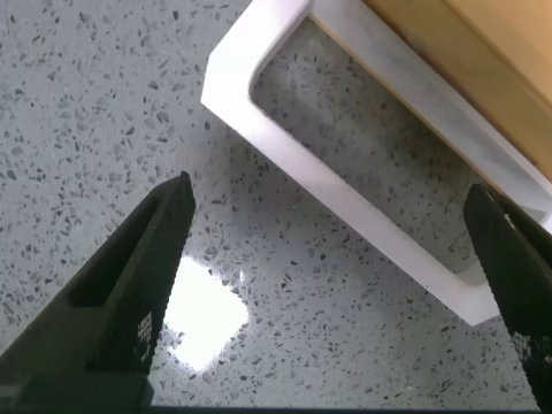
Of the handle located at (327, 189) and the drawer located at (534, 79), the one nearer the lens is the drawer.
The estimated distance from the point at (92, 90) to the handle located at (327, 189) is 11.2 cm.
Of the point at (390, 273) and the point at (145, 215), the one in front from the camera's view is the point at (145, 215).
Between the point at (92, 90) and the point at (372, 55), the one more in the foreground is the point at (372, 55).
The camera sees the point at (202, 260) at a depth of 17.7 cm.
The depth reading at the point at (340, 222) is 17.7 cm.
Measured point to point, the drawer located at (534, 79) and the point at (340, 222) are 10.0 cm apart.
